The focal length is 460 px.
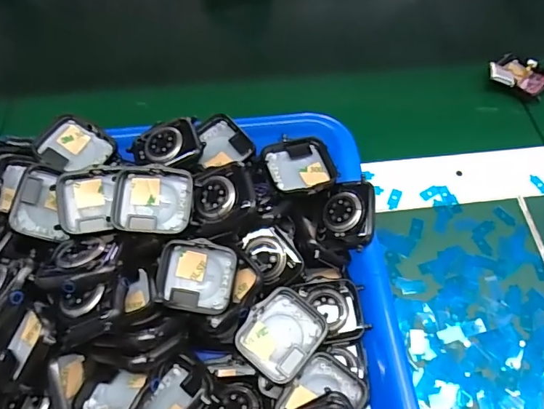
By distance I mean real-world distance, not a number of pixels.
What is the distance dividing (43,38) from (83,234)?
7.739 ft

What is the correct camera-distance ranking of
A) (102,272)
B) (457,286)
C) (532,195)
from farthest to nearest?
(532,195) > (457,286) > (102,272)

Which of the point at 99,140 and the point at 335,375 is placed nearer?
the point at 335,375

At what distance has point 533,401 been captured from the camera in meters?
0.255

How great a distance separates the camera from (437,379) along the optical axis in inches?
10.38

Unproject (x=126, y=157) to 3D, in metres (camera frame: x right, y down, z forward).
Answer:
(-0.093, -0.030, 0.305)

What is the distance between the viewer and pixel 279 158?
29.7 cm

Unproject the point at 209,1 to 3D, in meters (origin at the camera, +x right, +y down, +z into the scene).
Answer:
(-0.118, -0.384, 0.888)

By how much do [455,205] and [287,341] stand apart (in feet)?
0.512

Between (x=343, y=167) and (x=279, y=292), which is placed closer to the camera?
(x=279, y=292)

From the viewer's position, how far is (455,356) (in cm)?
26.9

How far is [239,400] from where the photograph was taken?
238 millimetres

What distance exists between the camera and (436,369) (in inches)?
10.47

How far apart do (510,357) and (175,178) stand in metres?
0.222

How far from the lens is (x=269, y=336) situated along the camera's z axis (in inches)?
9.79

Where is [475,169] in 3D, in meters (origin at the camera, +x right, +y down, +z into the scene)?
(0.149, -0.026, 0.333)

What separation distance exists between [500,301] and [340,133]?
149mm

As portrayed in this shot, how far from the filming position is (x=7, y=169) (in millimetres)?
291

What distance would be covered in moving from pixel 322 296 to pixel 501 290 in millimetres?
120

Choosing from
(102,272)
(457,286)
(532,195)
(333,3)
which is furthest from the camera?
(333,3)

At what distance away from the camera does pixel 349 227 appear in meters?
0.274

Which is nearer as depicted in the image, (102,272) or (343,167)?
(102,272)

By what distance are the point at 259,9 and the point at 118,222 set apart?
89.7 centimetres
